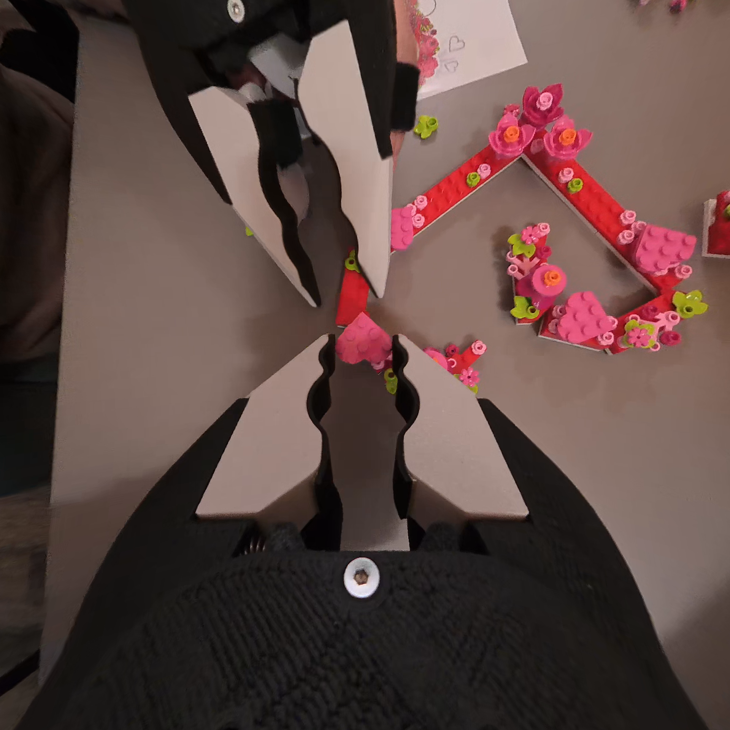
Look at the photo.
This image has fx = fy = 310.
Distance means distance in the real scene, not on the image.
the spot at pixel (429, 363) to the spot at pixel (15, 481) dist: 30.1 centimetres
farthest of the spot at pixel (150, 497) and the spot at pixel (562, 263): the spot at pixel (562, 263)
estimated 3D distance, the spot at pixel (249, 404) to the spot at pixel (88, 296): 20.7 centimetres
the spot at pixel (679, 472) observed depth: 15.9 centimetres
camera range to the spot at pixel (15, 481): 21.6 centimetres
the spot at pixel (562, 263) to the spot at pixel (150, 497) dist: 21.6 centimetres
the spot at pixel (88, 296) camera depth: 21.3 centimetres
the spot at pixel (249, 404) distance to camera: 9.3 centimetres
